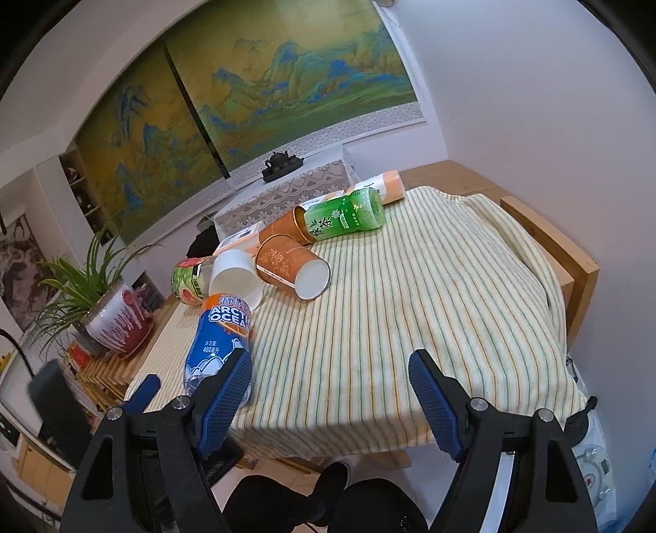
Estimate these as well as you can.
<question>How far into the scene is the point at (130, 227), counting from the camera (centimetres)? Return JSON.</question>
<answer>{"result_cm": 192.2}</answer>
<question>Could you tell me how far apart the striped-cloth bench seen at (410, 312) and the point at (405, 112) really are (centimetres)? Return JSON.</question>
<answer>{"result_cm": 171.5}</answer>
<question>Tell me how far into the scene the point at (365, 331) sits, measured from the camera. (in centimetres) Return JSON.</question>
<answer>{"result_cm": 23.8}</answer>
